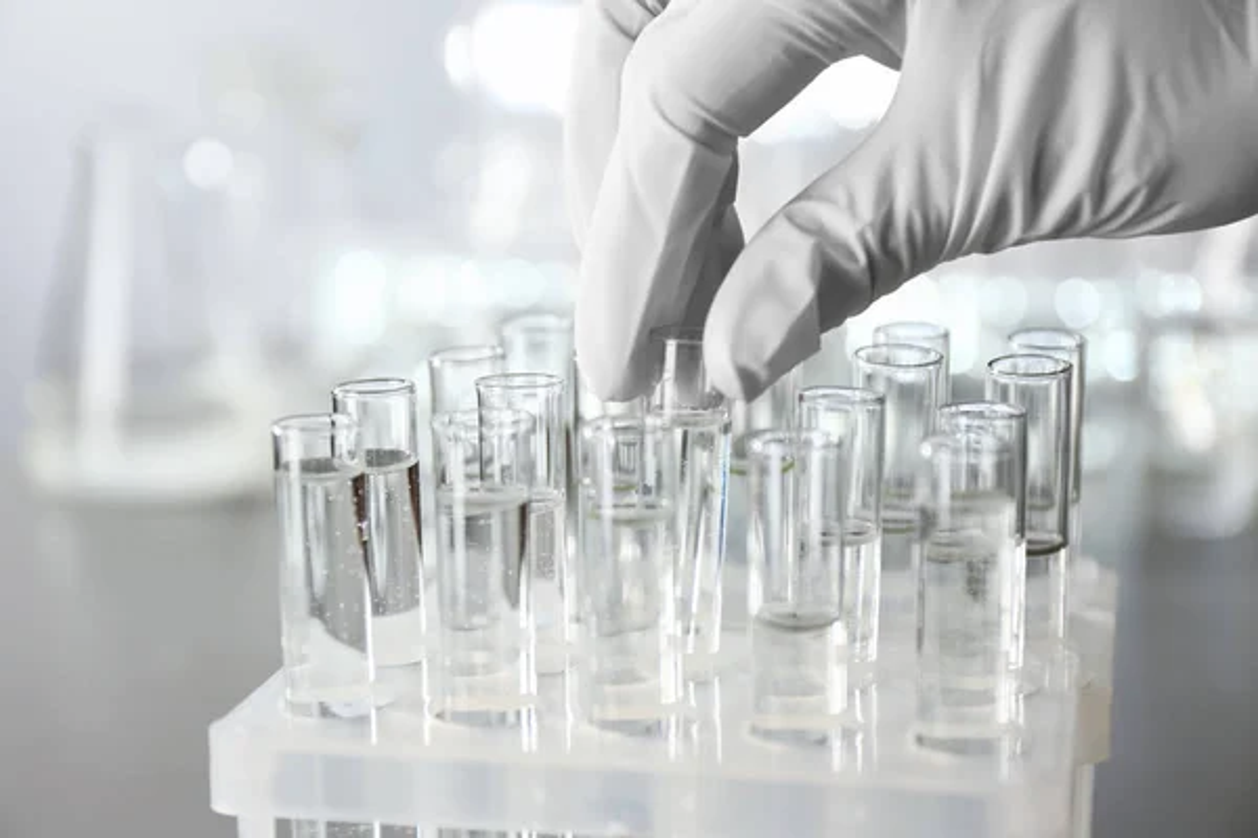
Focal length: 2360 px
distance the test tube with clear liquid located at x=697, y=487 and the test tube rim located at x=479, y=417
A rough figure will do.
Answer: 34 millimeters
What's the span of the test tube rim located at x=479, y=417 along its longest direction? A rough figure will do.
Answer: 15 millimeters
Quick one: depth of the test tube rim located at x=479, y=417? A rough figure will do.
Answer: 350 millimeters
